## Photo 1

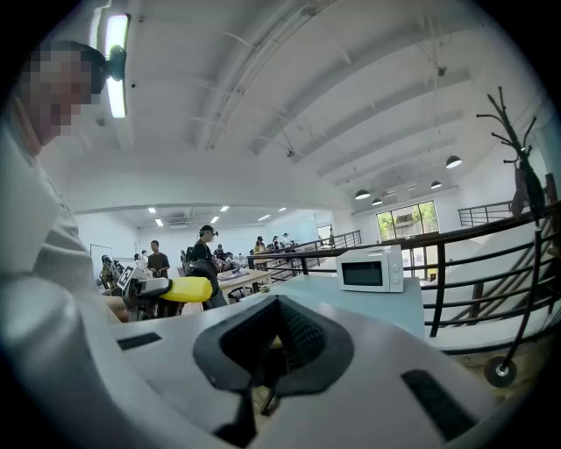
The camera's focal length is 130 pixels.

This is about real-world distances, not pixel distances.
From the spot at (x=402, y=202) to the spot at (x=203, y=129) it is seven hundred fifty-nine centimetres.
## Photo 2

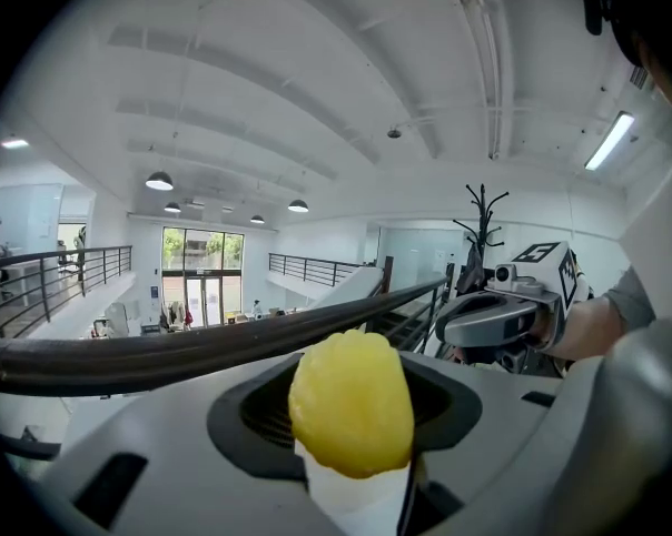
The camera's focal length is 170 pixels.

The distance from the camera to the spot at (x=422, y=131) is two hundred twenty-three centimetres.
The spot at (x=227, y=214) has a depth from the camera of five hundred forty-two centimetres.
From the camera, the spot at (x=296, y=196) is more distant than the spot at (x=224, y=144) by two hundred fifty-nine centimetres.
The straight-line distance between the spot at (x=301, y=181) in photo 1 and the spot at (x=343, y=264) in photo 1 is three hundred eighty-one centimetres.
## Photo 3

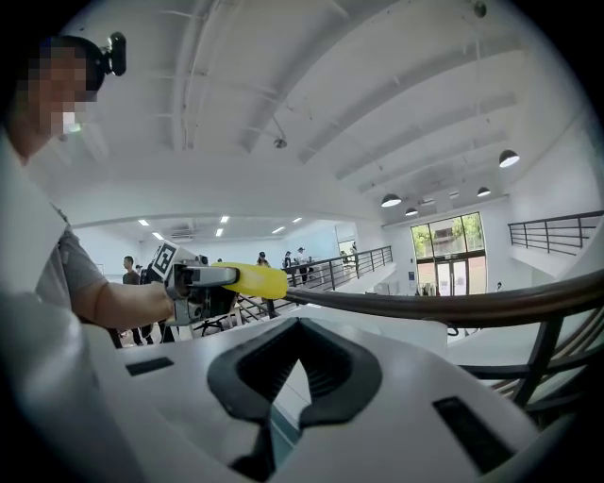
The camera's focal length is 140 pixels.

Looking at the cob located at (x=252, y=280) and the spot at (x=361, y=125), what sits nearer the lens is the cob located at (x=252, y=280).
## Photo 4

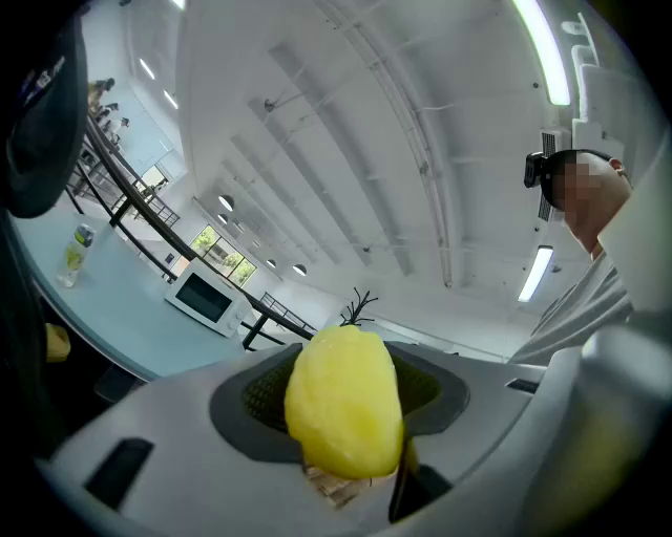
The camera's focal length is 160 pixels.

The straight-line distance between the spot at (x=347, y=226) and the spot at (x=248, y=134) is three hundred sixty-five centimetres.
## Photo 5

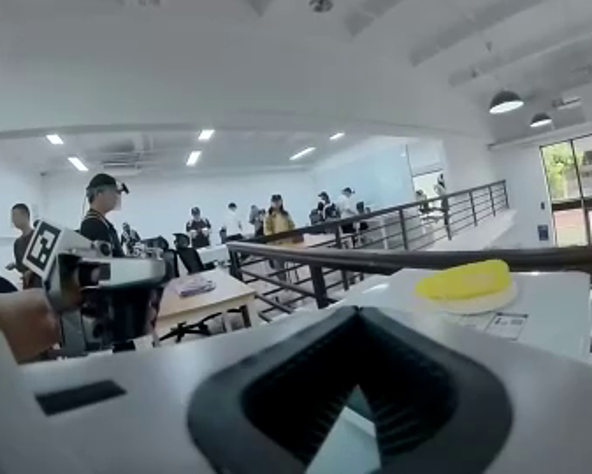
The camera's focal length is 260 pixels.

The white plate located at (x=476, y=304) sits thirty-seven centimetres from the camera.
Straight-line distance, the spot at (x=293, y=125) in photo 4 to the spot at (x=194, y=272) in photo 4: three hundred thirty-four centimetres.
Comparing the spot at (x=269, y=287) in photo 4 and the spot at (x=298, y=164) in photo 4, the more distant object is the spot at (x=269, y=287) in photo 4.
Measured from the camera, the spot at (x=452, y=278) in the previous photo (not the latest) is two hundred ninety-six centimetres away.
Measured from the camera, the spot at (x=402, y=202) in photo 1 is four hundred seventy-nine centimetres away.
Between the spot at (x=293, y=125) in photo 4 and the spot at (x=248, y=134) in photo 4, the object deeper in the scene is the spot at (x=248, y=134) in photo 4.
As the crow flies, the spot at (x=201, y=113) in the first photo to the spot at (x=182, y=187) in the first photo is one hundred thirty-six centimetres.
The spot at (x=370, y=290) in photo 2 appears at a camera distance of three hundred thirty-one centimetres.
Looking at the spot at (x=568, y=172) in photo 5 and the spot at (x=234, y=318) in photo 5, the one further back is the spot at (x=568, y=172) in photo 5.
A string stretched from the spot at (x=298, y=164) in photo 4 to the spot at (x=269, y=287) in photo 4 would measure six hundred six centimetres.
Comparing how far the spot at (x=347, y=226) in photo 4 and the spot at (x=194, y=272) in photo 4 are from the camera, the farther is the spot at (x=347, y=226) in photo 4.
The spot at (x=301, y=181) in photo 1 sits four hundred twenty-four centimetres from the camera.
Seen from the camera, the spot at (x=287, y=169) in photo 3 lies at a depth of three hundred twenty-one centimetres.
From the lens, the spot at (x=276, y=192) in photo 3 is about two hundred ninety-five centimetres away.
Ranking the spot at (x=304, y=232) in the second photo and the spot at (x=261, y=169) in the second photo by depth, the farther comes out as the spot at (x=304, y=232) in the second photo.
